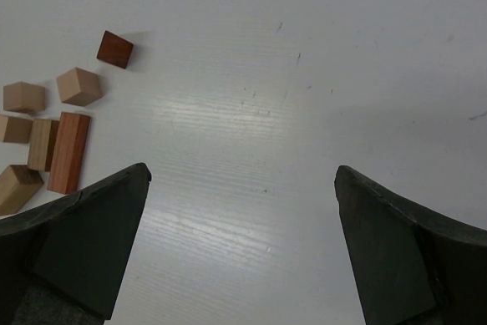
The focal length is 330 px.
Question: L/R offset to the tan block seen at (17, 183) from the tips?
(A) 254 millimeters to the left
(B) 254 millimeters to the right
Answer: A

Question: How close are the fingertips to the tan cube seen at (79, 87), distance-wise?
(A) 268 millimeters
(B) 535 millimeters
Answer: A

